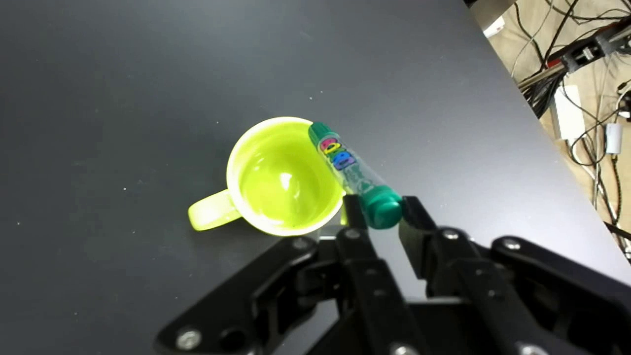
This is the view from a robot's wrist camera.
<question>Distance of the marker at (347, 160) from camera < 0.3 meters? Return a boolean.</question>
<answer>True</answer>
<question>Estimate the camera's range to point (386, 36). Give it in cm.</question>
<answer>Approx. 39.1 centimeters</answer>
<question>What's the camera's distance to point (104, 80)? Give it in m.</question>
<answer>Approx. 0.339 meters</answer>
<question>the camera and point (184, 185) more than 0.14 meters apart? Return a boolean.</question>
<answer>True</answer>
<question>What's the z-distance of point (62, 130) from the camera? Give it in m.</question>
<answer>Approx. 0.327 meters</answer>
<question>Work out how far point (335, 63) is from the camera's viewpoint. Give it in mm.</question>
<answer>Approx. 377 millimeters</answer>
